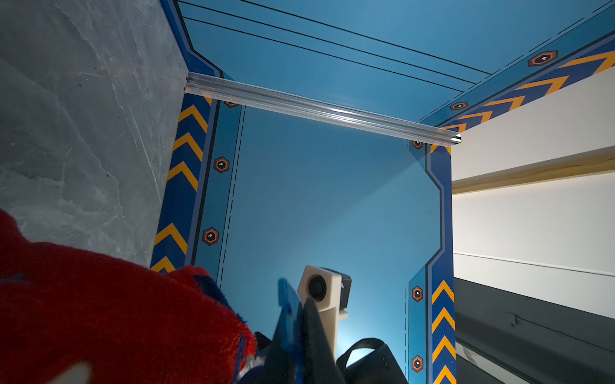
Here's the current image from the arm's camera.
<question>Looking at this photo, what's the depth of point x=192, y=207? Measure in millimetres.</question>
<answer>612 mm</answer>
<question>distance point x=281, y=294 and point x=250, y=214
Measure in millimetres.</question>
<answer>563 mm</answer>
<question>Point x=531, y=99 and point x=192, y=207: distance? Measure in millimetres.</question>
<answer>996 mm</answer>
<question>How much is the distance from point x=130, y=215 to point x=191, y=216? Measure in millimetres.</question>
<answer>220 mm</answer>
